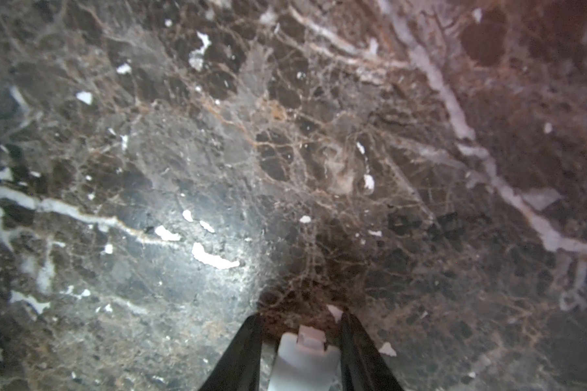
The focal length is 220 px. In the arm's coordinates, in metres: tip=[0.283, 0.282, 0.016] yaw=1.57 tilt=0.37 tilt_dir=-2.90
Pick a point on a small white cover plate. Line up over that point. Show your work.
Small white cover plate: at (306, 358)
Spot straight below the gripper: (296, 327)
Gap right in the image ≈ 0.005 m
Gap up in the image ≈ -0.010 m
Image right, in the arm's axes = (cos(yaw), sin(yaw)) = (cos(1.57), sin(1.57)) = (0.001, 1.000)
Image up, in the arm's axes = (-sin(yaw), cos(yaw)) = (-1.000, 0.001)
Move = gap right × image right + gap up × image up = 0.005 × (0.001, 1.000) + (-0.010) × (-1.000, 0.001) = (0.010, 0.005) m
Target = tip + move = (0.283, 0.282) + (0.010, 0.005) = (0.293, 0.287) m
Length of the move = √(0.010² + 0.005²) = 0.011 m
Lined up before the move (within 0.02 m)? 0.011 < 0.02, so yes
